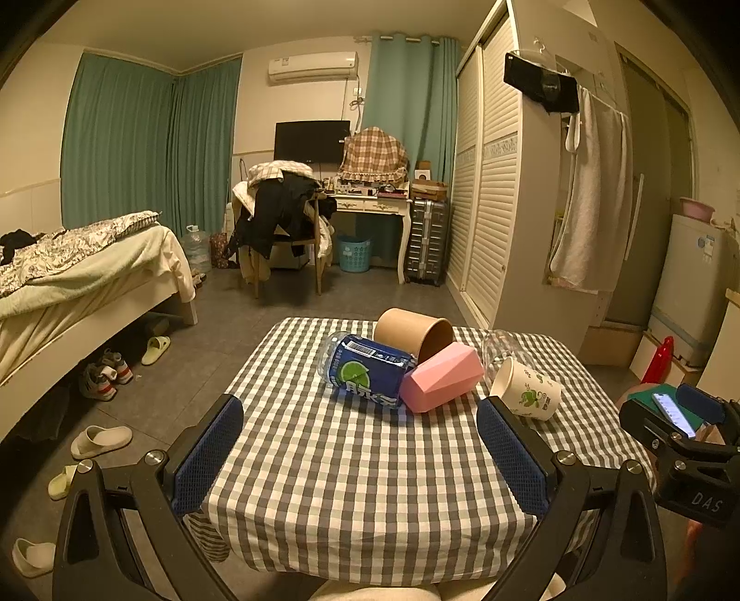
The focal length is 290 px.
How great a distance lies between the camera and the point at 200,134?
2.426 meters

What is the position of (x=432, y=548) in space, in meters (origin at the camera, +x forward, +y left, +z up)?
(0.173, -0.061, -0.193)

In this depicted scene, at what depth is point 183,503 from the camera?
0.059 m

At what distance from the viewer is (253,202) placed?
152.0 cm

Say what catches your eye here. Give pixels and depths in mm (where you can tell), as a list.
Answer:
- blue-labelled bottle (366, 370): 316 mm
- checked table (352, 481): 234 mm
- brown paper cup (413, 334): 359 mm
- clear glass (500, 345)
- pink faceted cup (442, 377): 309 mm

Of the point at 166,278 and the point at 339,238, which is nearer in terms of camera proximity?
the point at 166,278

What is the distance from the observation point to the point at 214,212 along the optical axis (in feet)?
9.153

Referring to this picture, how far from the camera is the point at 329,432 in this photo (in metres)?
0.291

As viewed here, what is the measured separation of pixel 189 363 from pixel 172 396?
0.245 m

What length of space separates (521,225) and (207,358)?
1551 millimetres

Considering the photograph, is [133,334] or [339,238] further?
[339,238]

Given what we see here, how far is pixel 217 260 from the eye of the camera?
8.294ft

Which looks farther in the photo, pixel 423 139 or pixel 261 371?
pixel 423 139

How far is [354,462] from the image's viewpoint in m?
0.254

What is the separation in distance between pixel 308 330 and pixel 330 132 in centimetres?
248.0

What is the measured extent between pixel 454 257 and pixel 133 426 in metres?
2.347

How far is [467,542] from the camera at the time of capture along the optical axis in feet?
0.571

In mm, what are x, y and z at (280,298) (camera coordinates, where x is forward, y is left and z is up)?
(1947, 550, 126)
